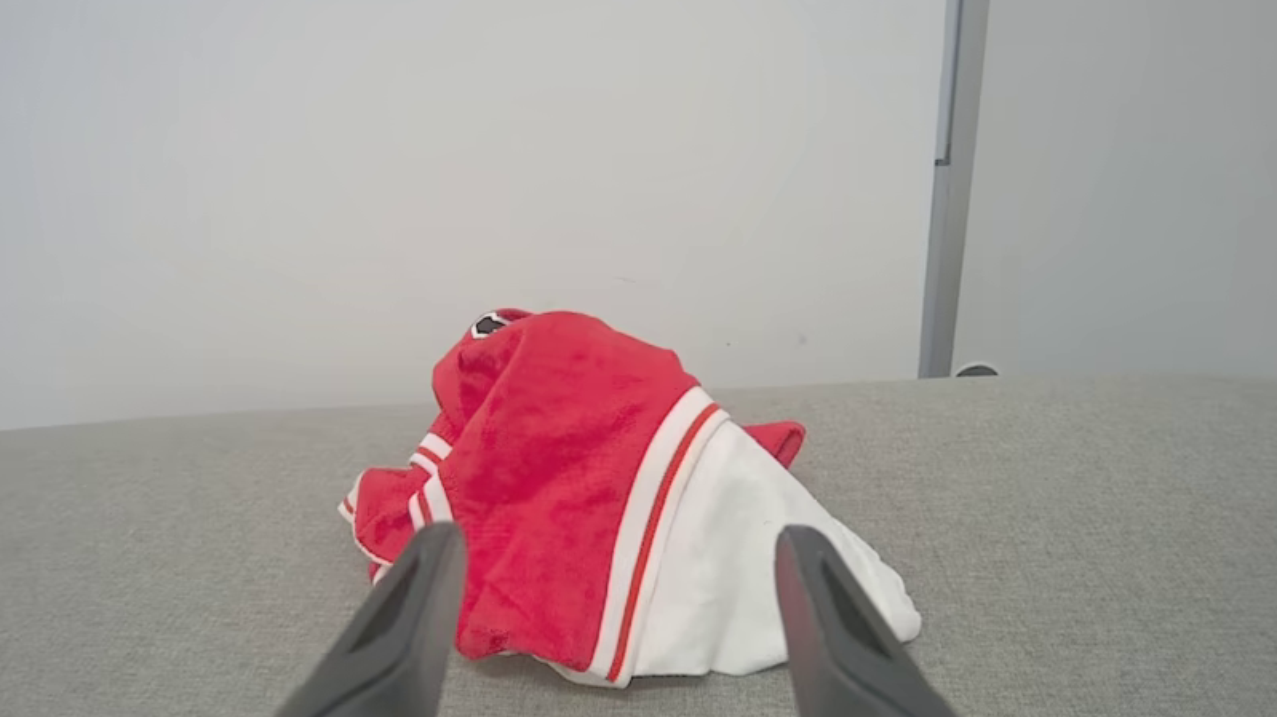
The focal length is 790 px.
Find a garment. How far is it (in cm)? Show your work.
Pixel: (616, 495)
Opposite edges: (566, 676), (720, 409)
Span in the image = √((720 - 566)² + (676 - 409)²) = 308 px
True span ≈ 10.8 cm
Depth = focal length · true span / span in the image = 790 · 10.8 / 308 = 27.7 cm
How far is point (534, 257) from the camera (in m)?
0.676
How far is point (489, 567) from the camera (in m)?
0.280
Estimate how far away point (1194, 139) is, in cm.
60.3
